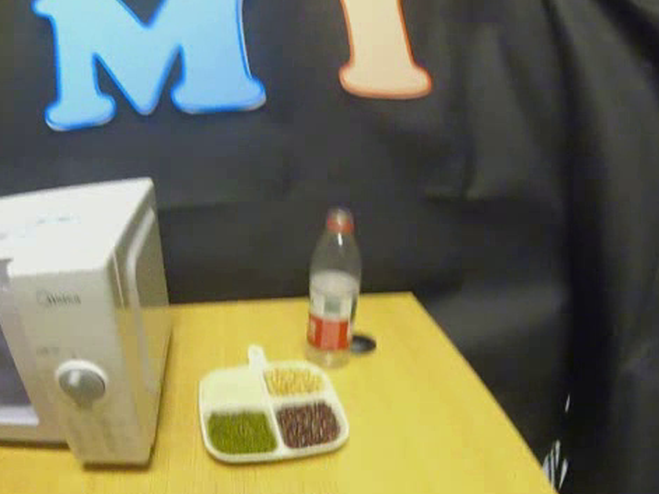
How far back from the lens is the sectioned dish near (273, 413) (mm)? No need to be exact.
Answer: 450
Give me the depth of the pale wooden bench near (417, 451). Report lengths in mm. No need to be exact.
Answer: 425
Can you estimate how far the sectioned dish near (273, 413) is from the black cloth wall near (557, 185) (mm)? No need to be exact.
Answer: 727
What is the distance between the camera and the black cloth wall near (557, 185) (mm)? No need to be exact.
Answer: 805
If you measured straight from the pale wooden bench near (417, 451) to the microwave oven near (81, 283) with a ruler, what would you get (mm)? No need to be exact.
Answer: 378
Depth of point (391, 315) from the viewer (mm)? No need to be exact.
Answer: 729
What is the depth value of the microwave oven near (81, 283) (mm)? No need to be exact.
Answer: 284
